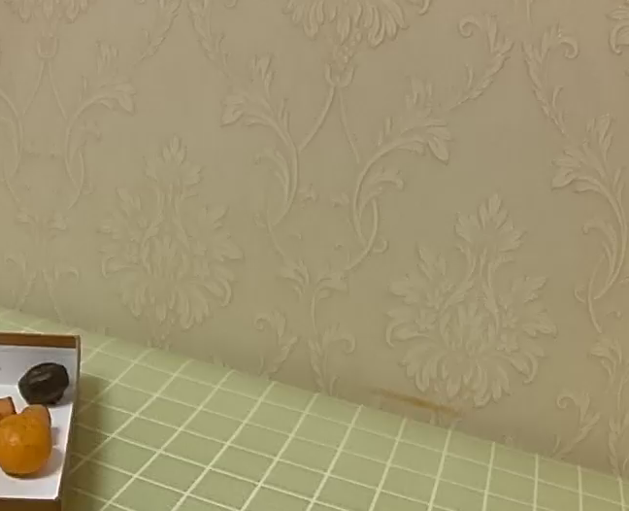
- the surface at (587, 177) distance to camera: 520 millimeters
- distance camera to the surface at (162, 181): 610 millimeters
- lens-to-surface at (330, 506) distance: 451 millimeters
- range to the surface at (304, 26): 549 millimeters
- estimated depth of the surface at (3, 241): 665 millimeters
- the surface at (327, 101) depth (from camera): 559 millimeters
